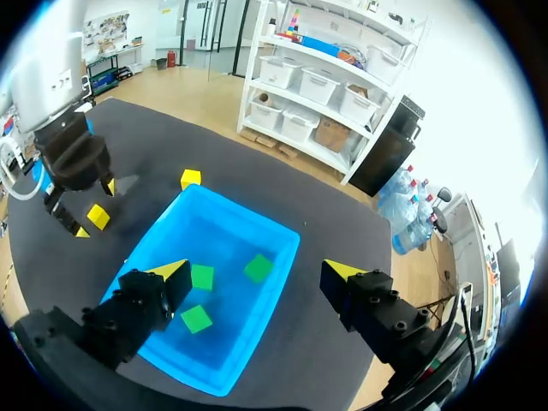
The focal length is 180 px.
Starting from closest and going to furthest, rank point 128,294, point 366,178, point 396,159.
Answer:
1. point 128,294
2. point 396,159
3. point 366,178

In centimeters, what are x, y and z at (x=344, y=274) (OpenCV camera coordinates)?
(4.4, 4.0, 8.5)

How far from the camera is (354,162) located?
147.6 centimetres

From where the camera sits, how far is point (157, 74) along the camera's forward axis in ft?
8.264

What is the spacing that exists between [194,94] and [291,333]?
266.1 cm

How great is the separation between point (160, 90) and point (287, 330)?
308.1cm

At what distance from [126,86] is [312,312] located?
392.6 centimetres

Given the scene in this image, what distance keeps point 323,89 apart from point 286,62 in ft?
1.244

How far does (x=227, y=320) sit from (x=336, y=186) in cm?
149.0

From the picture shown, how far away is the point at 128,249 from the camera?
0.228 m

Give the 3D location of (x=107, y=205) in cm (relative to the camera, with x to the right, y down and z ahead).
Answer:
(-30.7, 1.1, 25.9)

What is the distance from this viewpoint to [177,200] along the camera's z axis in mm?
222

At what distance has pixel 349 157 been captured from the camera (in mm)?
1527

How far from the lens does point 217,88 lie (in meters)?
2.277

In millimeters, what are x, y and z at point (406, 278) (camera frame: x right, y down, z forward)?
(1186, 654, 1037)

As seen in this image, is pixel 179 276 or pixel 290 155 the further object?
pixel 290 155

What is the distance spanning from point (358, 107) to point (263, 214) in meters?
1.194

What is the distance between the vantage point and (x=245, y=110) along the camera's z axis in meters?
1.480

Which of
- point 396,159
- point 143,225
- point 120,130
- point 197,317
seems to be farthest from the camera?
point 396,159

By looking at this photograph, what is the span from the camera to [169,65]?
275.1 cm

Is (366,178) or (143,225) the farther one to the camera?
(366,178)

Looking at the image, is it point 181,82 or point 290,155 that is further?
point 181,82

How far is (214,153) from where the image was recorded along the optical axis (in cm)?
39.4
